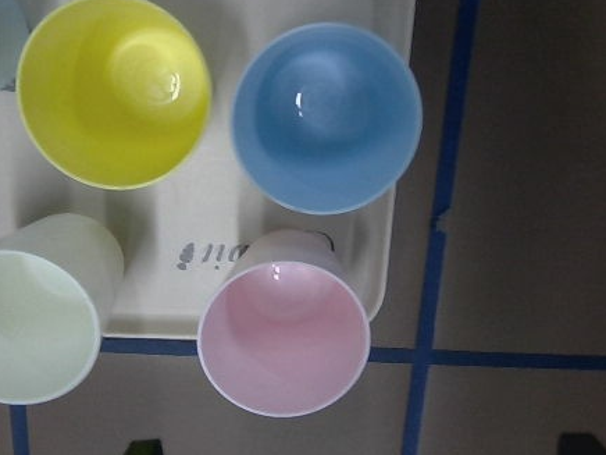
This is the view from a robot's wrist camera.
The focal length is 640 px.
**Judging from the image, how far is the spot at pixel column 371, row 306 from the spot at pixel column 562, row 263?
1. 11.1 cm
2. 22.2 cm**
1

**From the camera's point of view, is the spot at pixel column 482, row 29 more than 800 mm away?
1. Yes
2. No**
2

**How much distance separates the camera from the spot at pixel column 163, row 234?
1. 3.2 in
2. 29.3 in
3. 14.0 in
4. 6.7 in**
3

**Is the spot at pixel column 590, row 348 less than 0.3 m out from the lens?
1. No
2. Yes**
1

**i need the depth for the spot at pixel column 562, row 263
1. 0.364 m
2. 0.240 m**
1

